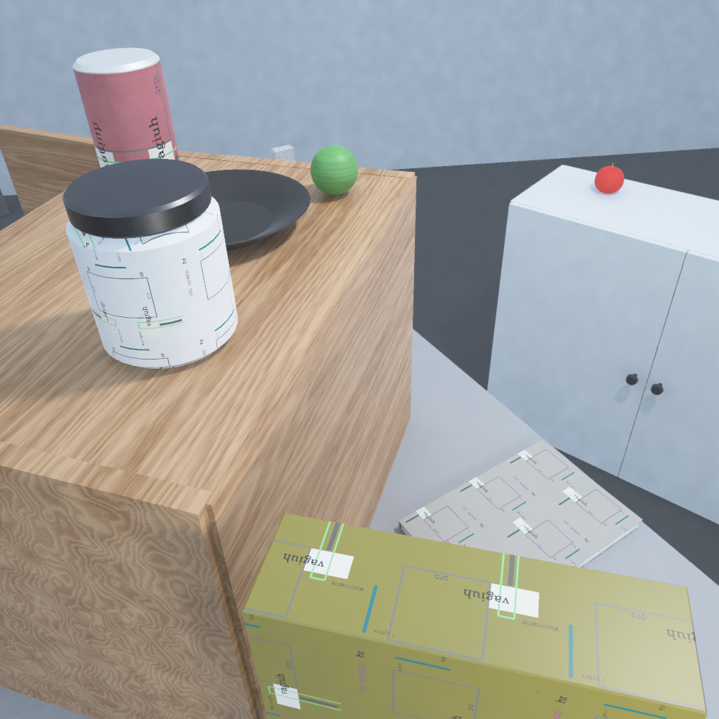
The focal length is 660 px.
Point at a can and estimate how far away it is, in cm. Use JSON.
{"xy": [126, 105], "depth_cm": 57.2}
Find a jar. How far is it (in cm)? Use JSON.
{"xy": [152, 261], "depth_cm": 35.4}
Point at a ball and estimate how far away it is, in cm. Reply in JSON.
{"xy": [333, 170], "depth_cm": 57.1}
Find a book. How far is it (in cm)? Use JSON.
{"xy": [528, 512], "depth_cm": 68.3}
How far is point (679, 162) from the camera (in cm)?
353.9
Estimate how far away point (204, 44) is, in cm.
310.8
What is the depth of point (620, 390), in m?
1.652
